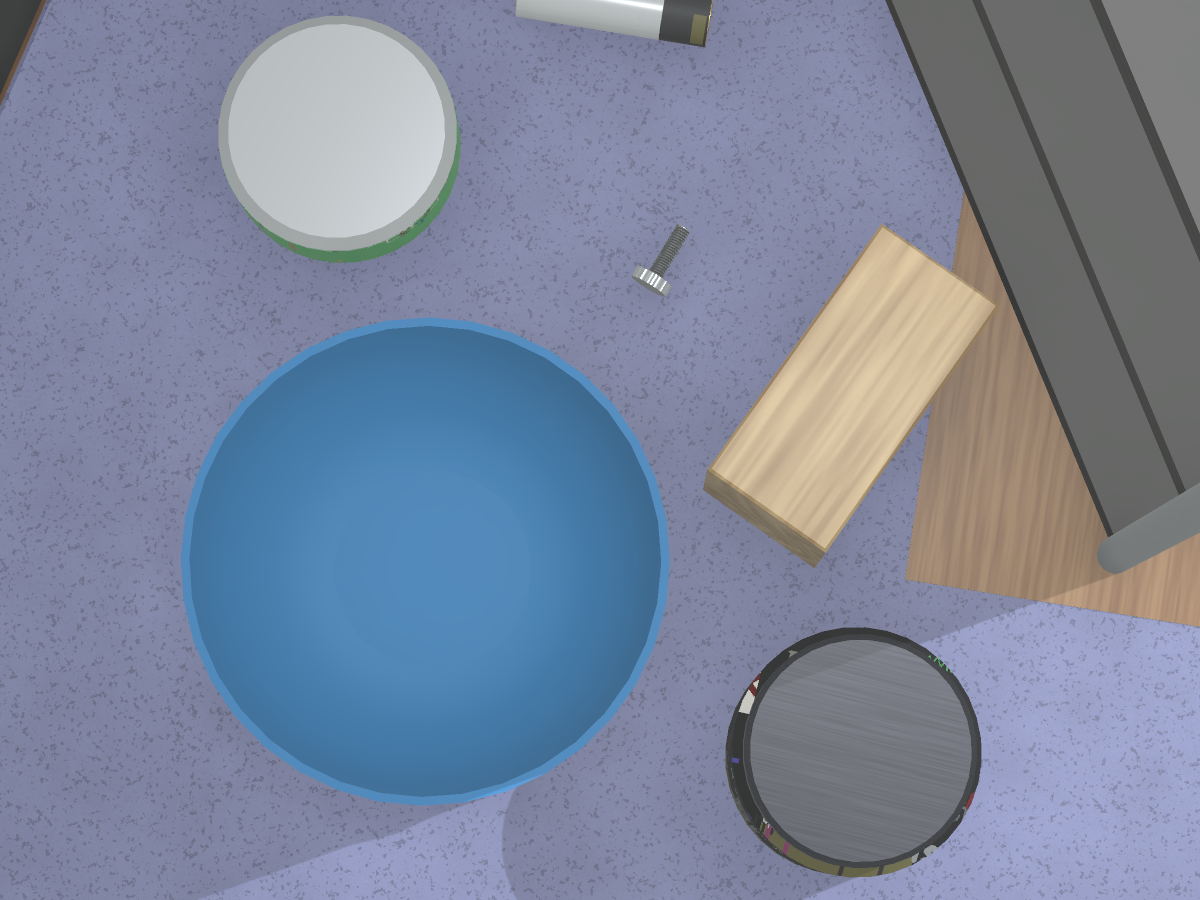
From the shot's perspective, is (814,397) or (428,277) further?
(428,277)

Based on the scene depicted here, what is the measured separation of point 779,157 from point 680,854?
254mm

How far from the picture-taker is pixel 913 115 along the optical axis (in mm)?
1271

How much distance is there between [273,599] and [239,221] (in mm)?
140

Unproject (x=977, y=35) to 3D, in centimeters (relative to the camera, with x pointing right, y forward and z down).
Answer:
(13.6, 126.0, -14.9)

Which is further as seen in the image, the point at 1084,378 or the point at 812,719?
the point at 1084,378

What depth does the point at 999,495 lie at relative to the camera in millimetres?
1256

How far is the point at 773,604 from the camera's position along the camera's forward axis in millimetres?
1253

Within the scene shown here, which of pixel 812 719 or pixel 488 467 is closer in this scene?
pixel 812 719

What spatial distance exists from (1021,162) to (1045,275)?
42 millimetres

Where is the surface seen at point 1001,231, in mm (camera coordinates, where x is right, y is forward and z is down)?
(144, 1252, -78)

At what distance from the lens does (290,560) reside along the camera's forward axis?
1247mm

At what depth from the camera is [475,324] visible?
1.213m

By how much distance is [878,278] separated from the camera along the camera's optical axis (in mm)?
1190

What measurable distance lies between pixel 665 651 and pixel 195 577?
0.562ft

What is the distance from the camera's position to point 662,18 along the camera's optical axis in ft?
4.120

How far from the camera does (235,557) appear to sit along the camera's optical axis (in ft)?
4.034

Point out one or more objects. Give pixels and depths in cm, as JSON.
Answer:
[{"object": "bowl", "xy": [425, 561], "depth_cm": 125.1}, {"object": "block", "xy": [848, 395], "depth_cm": 118.6}]
